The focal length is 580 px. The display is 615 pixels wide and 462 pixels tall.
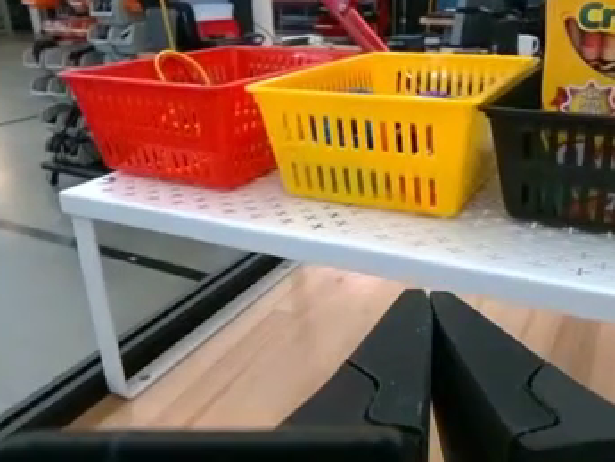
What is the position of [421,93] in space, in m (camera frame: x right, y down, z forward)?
(0.076, -0.092, 0.377)

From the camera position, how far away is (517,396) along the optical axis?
6.4 centimetres

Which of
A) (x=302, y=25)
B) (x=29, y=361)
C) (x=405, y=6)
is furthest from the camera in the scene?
(x=405, y=6)

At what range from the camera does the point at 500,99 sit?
25.4 centimetres

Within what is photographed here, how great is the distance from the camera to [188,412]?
0.36 metres

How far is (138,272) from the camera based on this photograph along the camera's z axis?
8.211ft

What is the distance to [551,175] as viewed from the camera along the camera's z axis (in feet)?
0.74

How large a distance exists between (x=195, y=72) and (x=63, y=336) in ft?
6.26

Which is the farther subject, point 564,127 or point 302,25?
point 302,25

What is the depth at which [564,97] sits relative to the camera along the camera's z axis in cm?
22.0

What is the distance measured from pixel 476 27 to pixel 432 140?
2.42 meters

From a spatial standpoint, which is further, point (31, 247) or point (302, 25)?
point (302, 25)

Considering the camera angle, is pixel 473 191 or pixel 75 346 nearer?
pixel 473 191

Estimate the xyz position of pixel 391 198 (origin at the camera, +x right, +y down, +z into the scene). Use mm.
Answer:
(40, -15, 268)

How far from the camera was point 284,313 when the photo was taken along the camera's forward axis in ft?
1.51

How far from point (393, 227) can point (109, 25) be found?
2.96 meters

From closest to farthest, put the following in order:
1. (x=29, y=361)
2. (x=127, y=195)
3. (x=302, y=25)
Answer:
(x=127, y=195), (x=29, y=361), (x=302, y=25)

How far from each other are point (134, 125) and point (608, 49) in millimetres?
233

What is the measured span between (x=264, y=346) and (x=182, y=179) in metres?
0.15

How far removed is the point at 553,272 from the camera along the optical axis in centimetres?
20.8

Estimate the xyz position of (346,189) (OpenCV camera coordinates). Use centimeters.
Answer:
(1.9, -2.0, 27.7)

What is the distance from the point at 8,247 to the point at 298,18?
6.934 feet

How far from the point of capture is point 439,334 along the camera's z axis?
0.09 m
